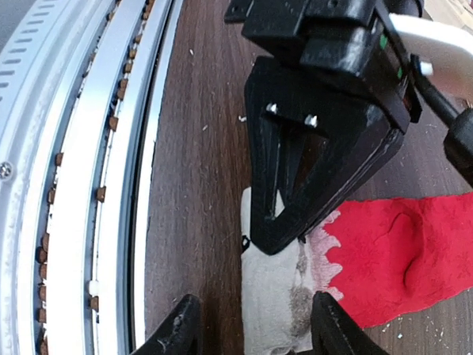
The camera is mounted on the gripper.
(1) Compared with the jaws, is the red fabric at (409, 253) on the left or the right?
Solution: right
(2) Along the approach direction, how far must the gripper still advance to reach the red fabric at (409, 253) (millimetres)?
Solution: roughly 51 mm
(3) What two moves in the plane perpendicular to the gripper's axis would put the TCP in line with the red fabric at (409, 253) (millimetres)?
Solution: 101 mm to the right, then 27 mm down
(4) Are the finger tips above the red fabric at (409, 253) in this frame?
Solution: no
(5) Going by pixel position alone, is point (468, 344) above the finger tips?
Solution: no
